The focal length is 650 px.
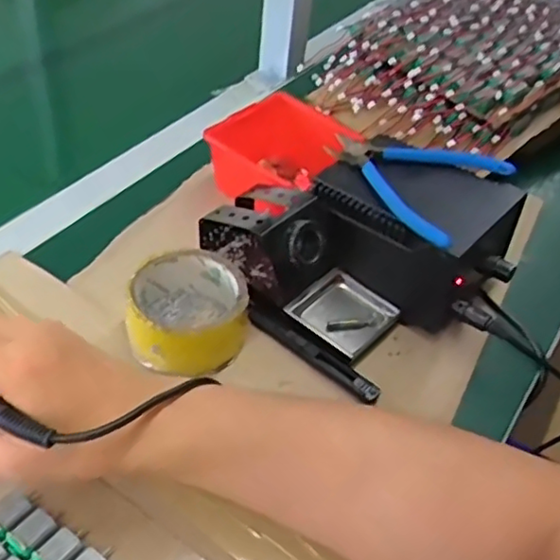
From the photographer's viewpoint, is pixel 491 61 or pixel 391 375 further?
pixel 491 61

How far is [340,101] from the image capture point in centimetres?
72.9

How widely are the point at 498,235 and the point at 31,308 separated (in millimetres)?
369

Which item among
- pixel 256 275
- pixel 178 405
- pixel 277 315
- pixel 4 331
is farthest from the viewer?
pixel 256 275

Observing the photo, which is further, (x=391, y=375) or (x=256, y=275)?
(x=256, y=275)

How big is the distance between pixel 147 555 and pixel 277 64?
0.588 meters

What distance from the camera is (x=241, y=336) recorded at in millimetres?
494

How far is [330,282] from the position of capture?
546mm

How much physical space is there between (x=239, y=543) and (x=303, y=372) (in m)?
0.140

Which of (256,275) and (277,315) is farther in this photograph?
(256,275)

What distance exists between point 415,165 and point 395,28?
246 mm

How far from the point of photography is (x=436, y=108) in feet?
2.264

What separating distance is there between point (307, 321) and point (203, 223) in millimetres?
115

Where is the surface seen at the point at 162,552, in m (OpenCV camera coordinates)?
(-0.069, 0.160, 0.371)

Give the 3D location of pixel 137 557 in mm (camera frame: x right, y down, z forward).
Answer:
(-83, 162, 369)

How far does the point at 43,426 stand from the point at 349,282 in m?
0.291

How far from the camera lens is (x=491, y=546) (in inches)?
13.72

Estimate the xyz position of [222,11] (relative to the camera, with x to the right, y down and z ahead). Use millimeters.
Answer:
(-71, -333, 831)

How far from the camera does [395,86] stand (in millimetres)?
709

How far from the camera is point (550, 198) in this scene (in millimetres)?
686

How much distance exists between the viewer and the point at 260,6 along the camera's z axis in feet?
2.551

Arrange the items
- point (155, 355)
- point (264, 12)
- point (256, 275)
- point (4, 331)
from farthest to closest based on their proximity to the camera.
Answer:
point (264, 12) > point (256, 275) > point (155, 355) > point (4, 331)

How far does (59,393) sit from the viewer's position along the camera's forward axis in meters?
0.326
